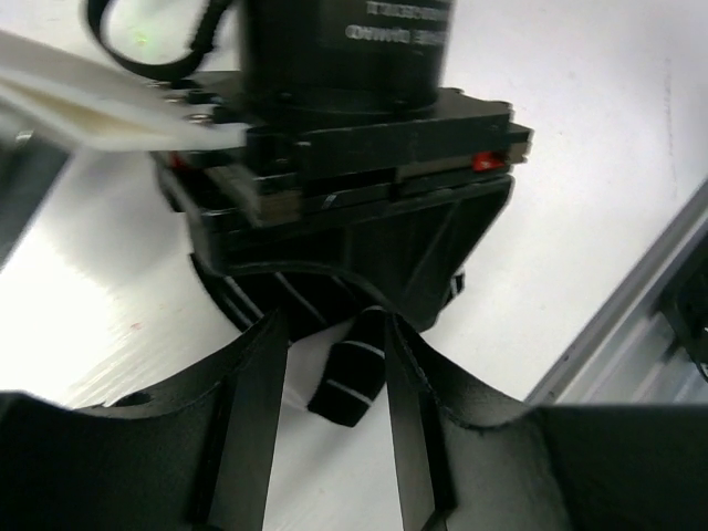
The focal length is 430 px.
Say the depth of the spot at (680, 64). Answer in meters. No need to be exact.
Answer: 0.30
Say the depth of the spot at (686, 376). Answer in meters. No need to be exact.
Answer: 0.28
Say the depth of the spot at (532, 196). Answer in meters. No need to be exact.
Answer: 0.25
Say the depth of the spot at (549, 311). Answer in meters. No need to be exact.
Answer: 0.25
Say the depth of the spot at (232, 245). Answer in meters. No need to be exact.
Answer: 0.10
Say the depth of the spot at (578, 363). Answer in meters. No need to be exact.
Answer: 0.25
